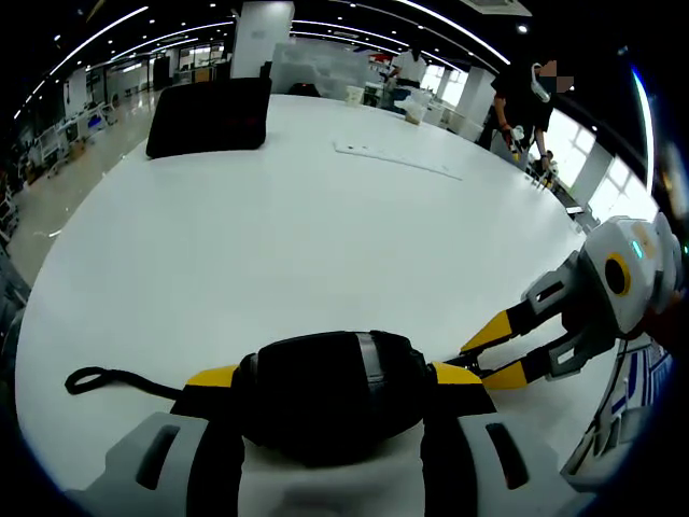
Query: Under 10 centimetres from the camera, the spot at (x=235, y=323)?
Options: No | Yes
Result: No
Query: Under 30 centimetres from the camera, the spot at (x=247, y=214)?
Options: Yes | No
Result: Yes
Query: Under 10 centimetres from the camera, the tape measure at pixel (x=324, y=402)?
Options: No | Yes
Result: Yes
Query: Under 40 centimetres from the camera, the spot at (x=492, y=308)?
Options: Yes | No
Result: Yes
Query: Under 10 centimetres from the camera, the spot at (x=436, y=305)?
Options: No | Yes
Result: No
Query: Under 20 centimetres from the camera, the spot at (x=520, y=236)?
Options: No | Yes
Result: No
